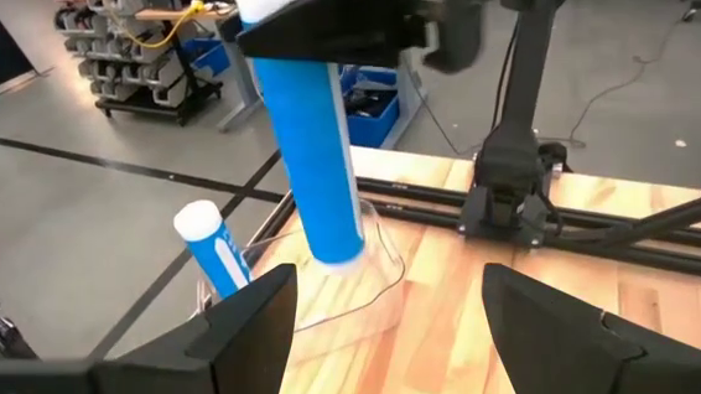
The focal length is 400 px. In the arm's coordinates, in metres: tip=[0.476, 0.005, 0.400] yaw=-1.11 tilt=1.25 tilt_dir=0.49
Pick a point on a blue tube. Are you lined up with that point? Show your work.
Blue tube: pixel (299, 84)
Spot straight below the gripper: below the picture
Gap right in the picture: about -0.042 m
Gap up in the picture: about 0.151 m
Picture right, in the arm's axes = (cos(yaw), sin(yaw)) = (cos(-1.11), sin(-1.11)) = (0.445, -0.896)
Picture up, in the arm's axes = (-sin(yaw), cos(yaw)) = (0.896, 0.445)
Move = gap right * picture right + gap up * picture up = -0.042 * (0.445, -0.896) + 0.151 * (0.896, 0.445) = (0.117, 0.105) m
Target = tip + move = (0.476, 0.005) + (0.117, 0.105) = (0.593, 0.110) m
Distance to move = sqrt(0.117^2 + 0.105^2) = 0.157 m
Lined up (within 0.02 m)? 0.157 >= 0.02, so no
